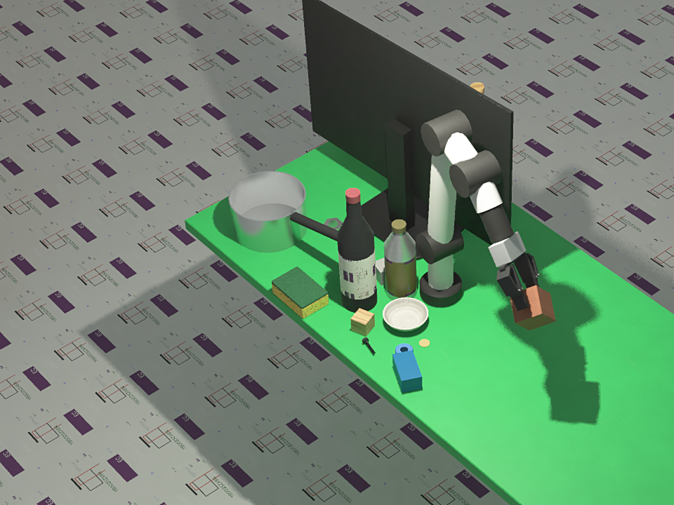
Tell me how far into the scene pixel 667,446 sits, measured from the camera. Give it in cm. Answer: Roughly 315cm
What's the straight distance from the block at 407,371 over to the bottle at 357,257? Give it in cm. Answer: Roughly 26cm
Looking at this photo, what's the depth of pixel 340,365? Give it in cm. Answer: Roughly 430cm
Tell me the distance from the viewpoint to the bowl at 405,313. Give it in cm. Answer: Roughly 345cm
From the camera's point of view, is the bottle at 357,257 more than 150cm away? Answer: Yes
